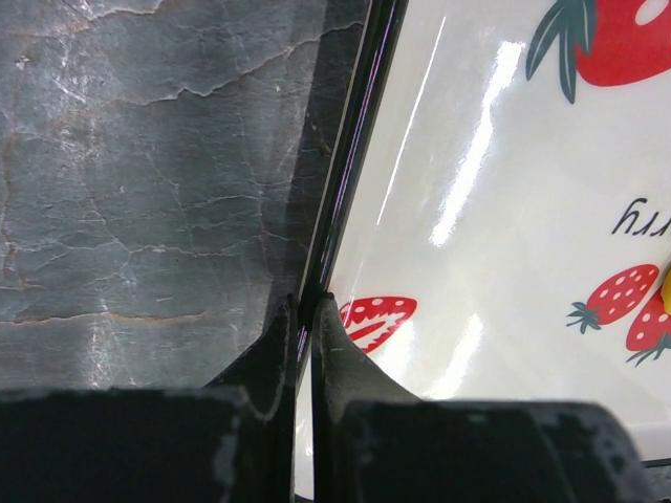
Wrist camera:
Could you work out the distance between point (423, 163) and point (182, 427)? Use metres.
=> ~0.122 m
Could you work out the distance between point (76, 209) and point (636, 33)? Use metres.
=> ~0.167 m
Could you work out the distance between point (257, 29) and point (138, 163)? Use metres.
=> ~0.047 m
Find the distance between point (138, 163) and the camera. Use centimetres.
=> Approximately 12.1 cm.
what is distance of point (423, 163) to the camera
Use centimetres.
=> It's roughly 14.1 cm from the lens.
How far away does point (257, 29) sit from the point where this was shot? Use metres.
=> 0.111 m or so.
